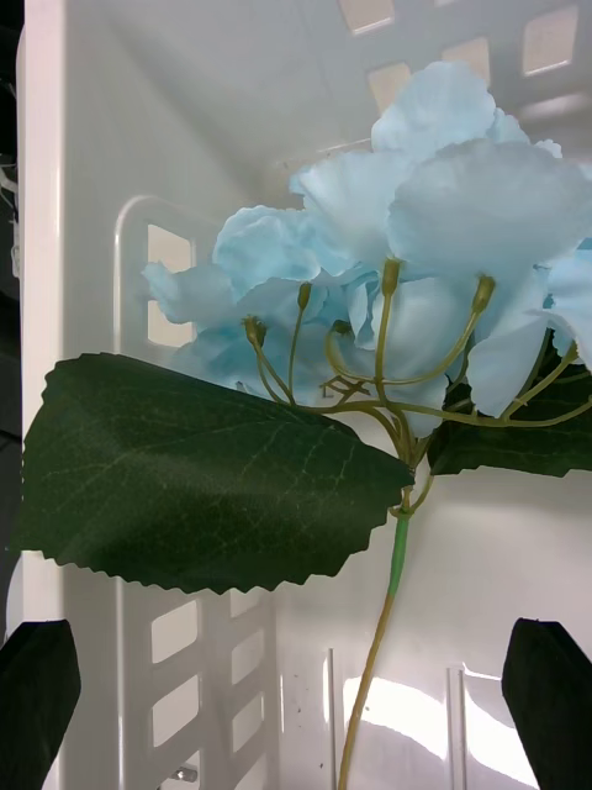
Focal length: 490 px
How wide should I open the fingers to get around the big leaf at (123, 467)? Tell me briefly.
The estimated width of the big leaf at (123, 467) is 2.0 inches.
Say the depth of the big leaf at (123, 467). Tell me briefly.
The big leaf at (123, 467) sits 4.2 inches from the camera.
